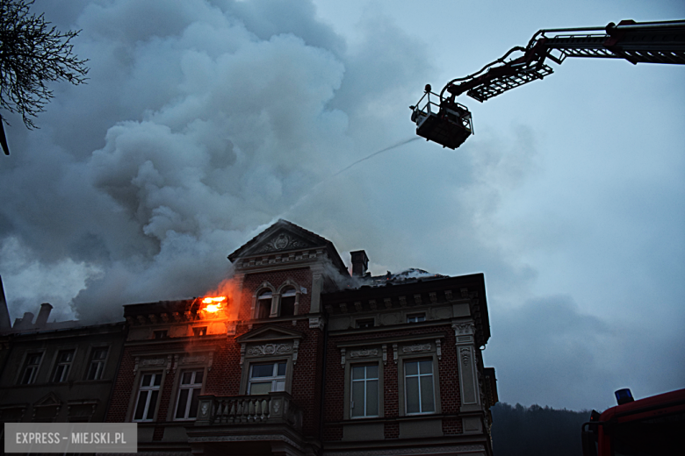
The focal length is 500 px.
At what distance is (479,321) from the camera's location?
19312 millimetres

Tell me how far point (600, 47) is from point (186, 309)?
18.0 m

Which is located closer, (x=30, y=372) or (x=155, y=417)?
(x=155, y=417)

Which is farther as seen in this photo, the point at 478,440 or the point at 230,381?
the point at 230,381

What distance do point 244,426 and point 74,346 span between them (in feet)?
35.5

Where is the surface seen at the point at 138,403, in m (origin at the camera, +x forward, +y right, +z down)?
(20.28, -8.24, 7.11)

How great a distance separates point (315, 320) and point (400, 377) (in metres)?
3.93

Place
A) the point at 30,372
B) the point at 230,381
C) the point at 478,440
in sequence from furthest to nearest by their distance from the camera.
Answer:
the point at 30,372 → the point at 230,381 → the point at 478,440

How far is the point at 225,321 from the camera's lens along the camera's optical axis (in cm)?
2095

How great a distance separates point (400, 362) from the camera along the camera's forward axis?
1809 cm

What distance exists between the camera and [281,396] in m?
16.7

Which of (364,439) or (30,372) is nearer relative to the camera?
(364,439)

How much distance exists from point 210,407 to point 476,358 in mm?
9460

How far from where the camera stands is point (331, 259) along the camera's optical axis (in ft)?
70.7

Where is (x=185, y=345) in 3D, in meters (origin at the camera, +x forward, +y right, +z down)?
(20.83, -6.50, 4.86)

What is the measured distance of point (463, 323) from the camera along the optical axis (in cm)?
1791

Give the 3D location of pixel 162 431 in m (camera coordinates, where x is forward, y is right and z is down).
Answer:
(19.02, -6.83, 7.69)

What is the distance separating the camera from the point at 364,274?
962 inches

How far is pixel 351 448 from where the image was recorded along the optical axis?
1703 cm

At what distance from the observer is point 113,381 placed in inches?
831

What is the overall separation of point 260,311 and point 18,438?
11259 mm

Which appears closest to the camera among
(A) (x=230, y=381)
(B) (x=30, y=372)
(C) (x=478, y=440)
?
(C) (x=478, y=440)

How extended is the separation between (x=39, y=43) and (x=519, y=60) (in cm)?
1542
